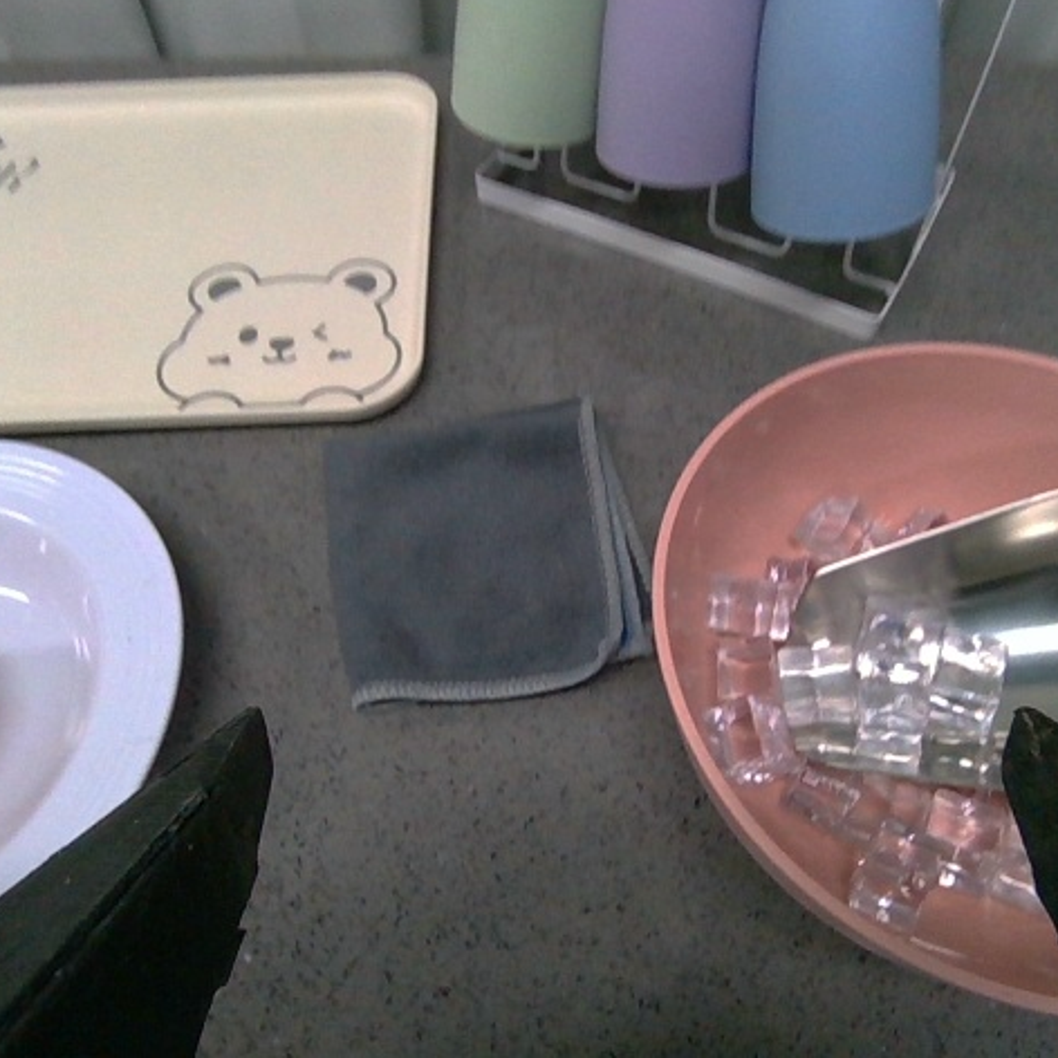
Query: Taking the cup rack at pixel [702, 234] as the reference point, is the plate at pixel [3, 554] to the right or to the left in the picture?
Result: Left.
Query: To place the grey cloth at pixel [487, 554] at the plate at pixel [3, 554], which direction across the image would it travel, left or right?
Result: Left.
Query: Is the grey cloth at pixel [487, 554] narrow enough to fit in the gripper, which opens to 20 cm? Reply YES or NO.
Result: YES.
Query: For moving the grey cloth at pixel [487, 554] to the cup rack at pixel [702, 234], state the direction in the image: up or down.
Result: Up.
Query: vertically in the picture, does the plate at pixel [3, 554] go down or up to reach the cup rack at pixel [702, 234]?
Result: Up.
